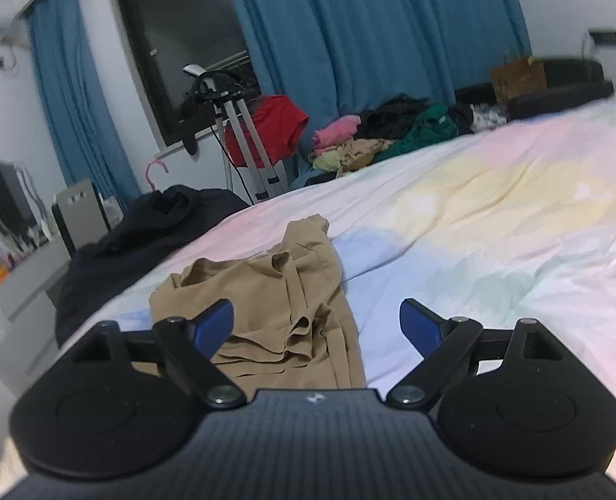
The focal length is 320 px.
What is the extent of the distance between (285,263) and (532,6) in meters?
2.005

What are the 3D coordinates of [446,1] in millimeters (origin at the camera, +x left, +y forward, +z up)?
(-747, 1178, 1338)

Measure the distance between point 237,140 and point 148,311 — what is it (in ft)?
2.699

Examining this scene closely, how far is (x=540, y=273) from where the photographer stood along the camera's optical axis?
0.875 ft

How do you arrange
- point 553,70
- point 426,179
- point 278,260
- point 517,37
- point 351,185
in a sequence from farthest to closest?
point 517,37
point 553,70
point 351,185
point 426,179
point 278,260

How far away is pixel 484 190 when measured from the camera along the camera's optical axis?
0.434 metres

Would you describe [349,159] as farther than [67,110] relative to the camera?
No

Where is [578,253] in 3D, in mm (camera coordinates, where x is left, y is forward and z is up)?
(-300, 254, -10)

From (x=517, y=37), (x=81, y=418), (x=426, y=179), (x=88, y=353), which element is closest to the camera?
(x=81, y=418)

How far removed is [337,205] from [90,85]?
6.132ft

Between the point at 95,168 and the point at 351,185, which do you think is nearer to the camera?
the point at 351,185

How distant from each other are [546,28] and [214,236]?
1.967 meters

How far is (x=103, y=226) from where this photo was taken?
136.6 centimetres

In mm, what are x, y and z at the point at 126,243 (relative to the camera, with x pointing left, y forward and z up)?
(382, 582, 7)

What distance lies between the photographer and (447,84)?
138.1 cm

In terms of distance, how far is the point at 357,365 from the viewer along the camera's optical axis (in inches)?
9.91

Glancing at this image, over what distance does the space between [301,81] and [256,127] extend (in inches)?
15.42

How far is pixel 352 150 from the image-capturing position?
1.249 m

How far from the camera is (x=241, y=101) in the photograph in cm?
116.3

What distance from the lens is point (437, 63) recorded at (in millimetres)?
1351

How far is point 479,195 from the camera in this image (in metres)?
0.428

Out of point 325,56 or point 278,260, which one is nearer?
point 278,260

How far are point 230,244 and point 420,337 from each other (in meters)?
0.512
